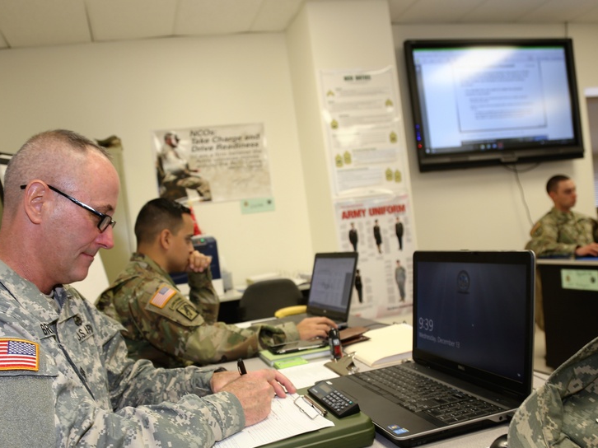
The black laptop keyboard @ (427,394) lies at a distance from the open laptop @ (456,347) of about 11.5cm.
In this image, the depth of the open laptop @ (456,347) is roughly 100.4cm.
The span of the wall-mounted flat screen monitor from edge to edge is 99.7cm.
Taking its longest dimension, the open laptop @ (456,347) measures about 38.1cm.
